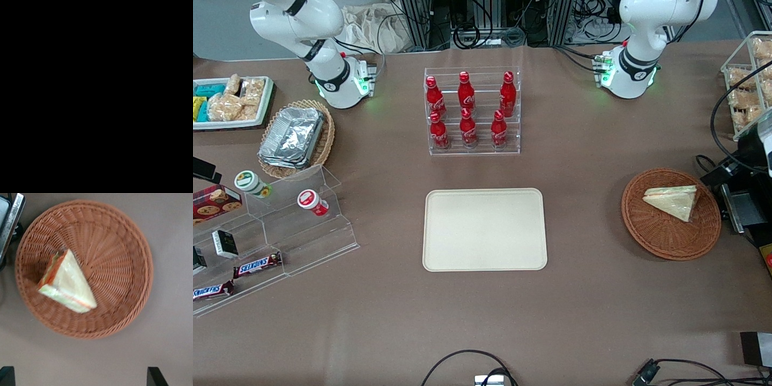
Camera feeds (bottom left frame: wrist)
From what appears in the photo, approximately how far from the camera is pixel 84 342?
56.8cm

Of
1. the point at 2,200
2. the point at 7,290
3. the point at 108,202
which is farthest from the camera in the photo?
the point at 7,290

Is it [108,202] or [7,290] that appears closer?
[108,202]

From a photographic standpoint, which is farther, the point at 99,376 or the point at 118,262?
the point at 99,376

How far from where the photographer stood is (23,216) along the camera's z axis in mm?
512

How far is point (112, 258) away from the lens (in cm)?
49.6

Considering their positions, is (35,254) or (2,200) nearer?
(2,200)

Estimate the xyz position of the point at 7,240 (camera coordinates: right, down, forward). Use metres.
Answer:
(-0.176, -0.096, 0.449)

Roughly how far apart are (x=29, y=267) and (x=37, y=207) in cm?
13.5

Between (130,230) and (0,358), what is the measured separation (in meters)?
0.471

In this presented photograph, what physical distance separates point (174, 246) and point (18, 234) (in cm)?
34.7

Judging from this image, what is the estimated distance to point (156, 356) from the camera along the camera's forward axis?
558 millimetres

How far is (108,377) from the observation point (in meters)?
0.584

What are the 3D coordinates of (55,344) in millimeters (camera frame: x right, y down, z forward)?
(-106, 143, 577)

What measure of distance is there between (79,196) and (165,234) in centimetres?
20.4

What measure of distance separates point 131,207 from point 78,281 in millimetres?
198

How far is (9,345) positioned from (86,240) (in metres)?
0.341

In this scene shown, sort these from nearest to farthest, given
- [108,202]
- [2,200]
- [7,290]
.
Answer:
[2,200], [108,202], [7,290]

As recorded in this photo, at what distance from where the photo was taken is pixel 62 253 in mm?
495

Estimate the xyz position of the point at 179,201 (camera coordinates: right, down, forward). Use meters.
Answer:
(0.175, -0.185, 0.477)

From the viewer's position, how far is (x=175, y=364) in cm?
55.8

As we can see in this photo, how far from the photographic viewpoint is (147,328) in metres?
0.545

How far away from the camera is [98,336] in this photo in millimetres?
501
